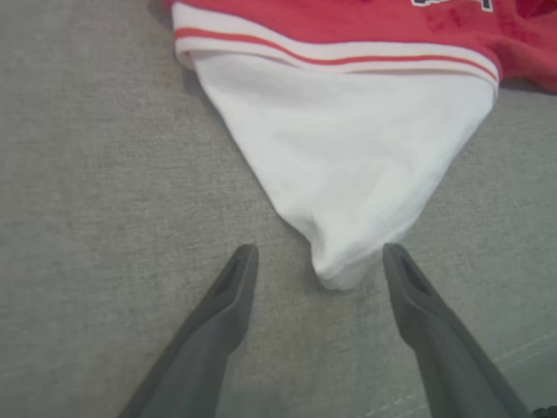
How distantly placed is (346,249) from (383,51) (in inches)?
3.69

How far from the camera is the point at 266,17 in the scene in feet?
0.43

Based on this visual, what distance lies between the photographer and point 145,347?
0.10 metres

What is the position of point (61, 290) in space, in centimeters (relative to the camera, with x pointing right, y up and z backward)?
(-6.1, -2.3, -9.8)

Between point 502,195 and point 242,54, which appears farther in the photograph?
point 502,195

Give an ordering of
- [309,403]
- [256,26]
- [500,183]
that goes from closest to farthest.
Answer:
1. [309,403]
2. [256,26]
3. [500,183]

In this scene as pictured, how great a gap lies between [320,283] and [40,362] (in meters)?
0.08

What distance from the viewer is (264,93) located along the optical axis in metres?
0.12

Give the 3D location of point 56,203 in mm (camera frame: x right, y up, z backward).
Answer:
(-67, 2, -106)

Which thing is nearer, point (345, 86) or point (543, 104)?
point (345, 86)

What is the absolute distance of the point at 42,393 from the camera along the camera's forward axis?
3.50 inches

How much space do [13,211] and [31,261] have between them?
1.6 cm

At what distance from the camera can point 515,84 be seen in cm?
18.3

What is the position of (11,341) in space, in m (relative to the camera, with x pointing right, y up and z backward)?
(-0.070, -0.035, -0.091)

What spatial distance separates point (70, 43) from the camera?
13.0cm

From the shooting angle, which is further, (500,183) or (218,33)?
(500,183)

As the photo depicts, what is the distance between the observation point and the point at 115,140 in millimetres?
117

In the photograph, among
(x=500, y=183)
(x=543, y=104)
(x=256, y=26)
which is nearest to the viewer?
(x=256, y=26)

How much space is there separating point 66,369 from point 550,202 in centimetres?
21.4

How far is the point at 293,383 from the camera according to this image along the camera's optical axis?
0.10 meters

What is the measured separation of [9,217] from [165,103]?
0.06 m

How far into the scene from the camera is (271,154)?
4.83 inches

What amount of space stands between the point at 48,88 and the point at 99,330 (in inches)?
3.37
